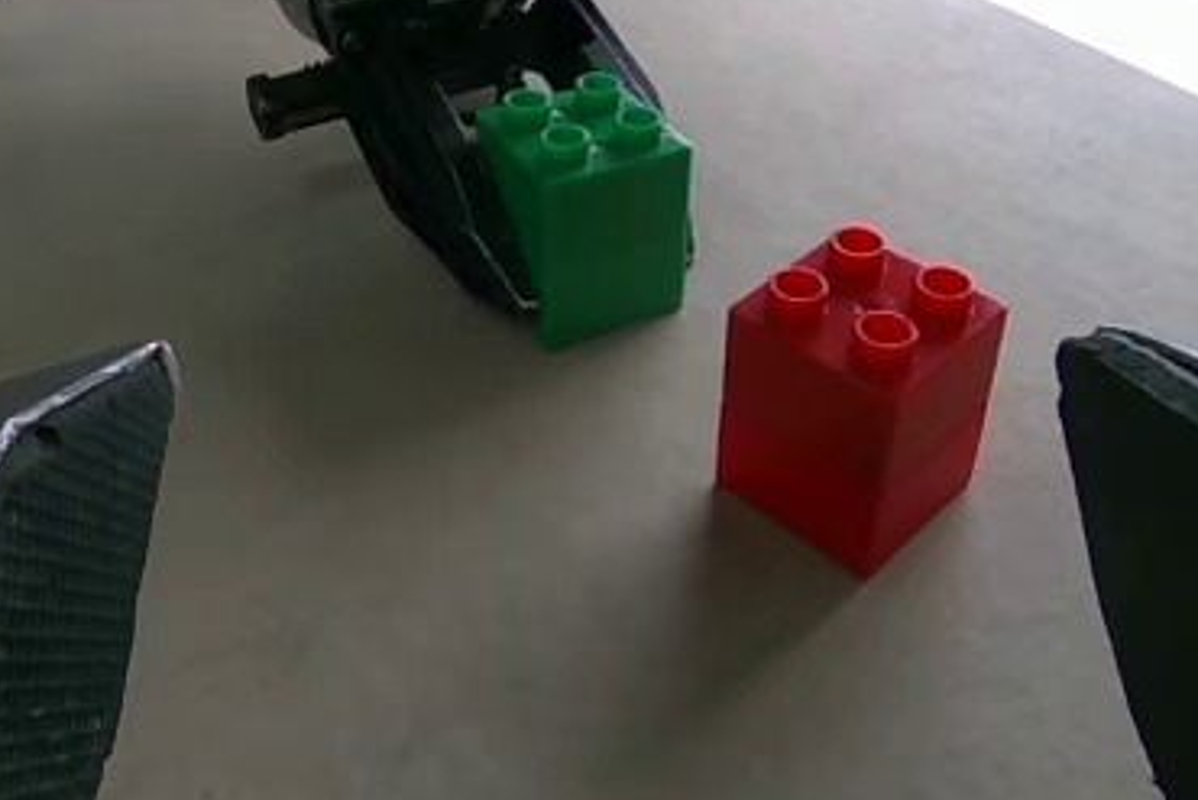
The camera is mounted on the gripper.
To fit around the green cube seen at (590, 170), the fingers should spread 3.4 centimetres.
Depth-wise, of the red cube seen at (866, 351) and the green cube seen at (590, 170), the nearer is the red cube.
